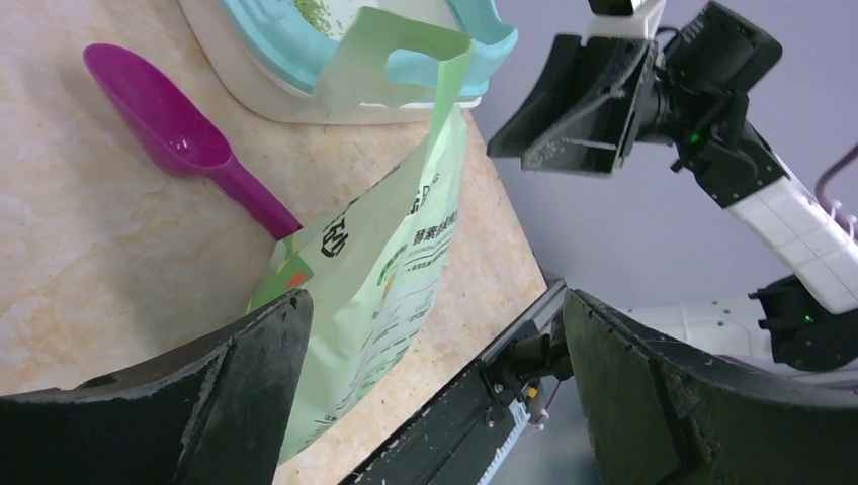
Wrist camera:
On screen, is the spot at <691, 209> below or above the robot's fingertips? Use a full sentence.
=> The spot at <691, 209> appears above the robot's fingertips in the photo.
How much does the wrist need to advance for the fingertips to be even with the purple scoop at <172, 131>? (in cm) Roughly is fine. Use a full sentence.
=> The axial distance from the jaws to the purple scoop at <172, 131> is 23 cm.
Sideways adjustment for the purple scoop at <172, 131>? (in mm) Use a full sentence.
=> The TCP must translate sideways to align with the purple scoop at <172, 131>, by 229 mm left.
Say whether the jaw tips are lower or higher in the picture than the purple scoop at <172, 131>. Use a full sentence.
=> In the picture, the jaw tips appear lower than the purple scoop at <172, 131>.
